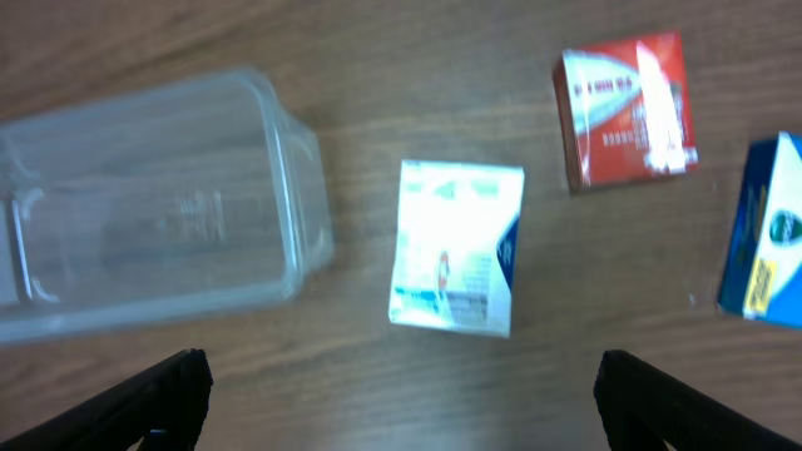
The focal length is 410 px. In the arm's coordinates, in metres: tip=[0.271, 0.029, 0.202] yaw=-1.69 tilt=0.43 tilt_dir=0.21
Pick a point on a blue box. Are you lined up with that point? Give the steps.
Blue box: pixel (761, 283)
Going straight down, the gripper lands at: (437, 270)
Offset right in the image: about 0.197 m
Offset up in the image: about -0.005 m
Image right, in the arm's axes = (cos(yaw), sin(yaw)) = (cos(-1.69), sin(-1.69)) = (-0.119, -0.993)
Image up, in the arm's axes = (-sin(yaw), cos(yaw)) = (0.993, -0.119)
Move = offset right * image right + offset up * image up = 0.197 * (-0.119, -0.993) + (-0.005) * (0.993, -0.119) = (-0.028, -0.195) m
Goal = tip + move = (0.271, 0.029) + (-0.028, -0.195) = (0.243, -0.166) m
Distance to move = sqrt((-0.028)^2 + (-0.195)^2) = 0.197 m
Lined up (within 0.02 m)? 0.197 >= 0.02, so no
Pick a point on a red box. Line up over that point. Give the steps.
Red box: pixel (619, 79)
Going straight down, the gripper lands at: (437, 270)
Offset right in the image: about 0.114 m
Offset up in the image: about 0.123 m
Image right, in the arm's axes = (cos(yaw), sin(yaw)) = (cos(-1.69), sin(-1.69)) = (-0.119, -0.993)
Image up, in the arm's axes = (-sin(yaw), cos(yaw)) = (0.993, -0.119)
Move = offset right * image right + offset up * image up = 0.114 * (-0.119, -0.993) + 0.123 * (0.993, -0.119) = (0.109, -0.128) m
Goal = tip + move = (0.271, 0.029) + (0.109, -0.128) = (0.380, -0.099) m
Distance to move = sqrt(0.109^2 + (-0.128)^2) = 0.168 m
Lined up before the move (within 0.02 m)? 0.168 >= 0.02, so no
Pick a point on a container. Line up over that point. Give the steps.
Container: pixel (166, 226)
Going straight down, the gripper lands at: (437, 270)
Offset right in the image: about -0.233 m
Offset up in the image: about 0.027 m
Image right, in the arm's axes = (cos(yaw), sin(yaw)) = (cos(-1.69), sin(-1.69)) = (-0.119, -0.993)
Image up, in the arm's axes = (-sin(yaw), cos(yaw)) = (0.993, -0.119)
Move = offset right * image right + offset up * image up = -0.233 * (-0.119, -0.993) + 0.027 * (0.993, -0.119) = (0.055, 0.228) m
Goal = tip + move = (0.271, 0.029) + (0.055, 0.228) = (0.326, 0.257) m
Distance to move = sqrt(0.055^2 + 0.228^2) = 0.235 m
Lined up before the move (within 0.02 m)? 0.235 >= 0.02, so no
